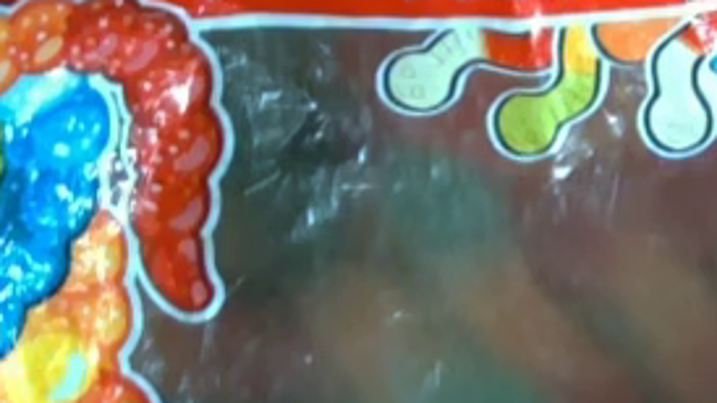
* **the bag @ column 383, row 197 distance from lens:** 9 cm
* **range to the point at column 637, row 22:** 9 cm
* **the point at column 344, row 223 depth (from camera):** 8 cm
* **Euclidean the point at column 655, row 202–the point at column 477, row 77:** 2 cm
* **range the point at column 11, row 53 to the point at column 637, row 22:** 6 cm
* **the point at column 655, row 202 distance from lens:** 9 cm
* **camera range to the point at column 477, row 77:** 9 cm
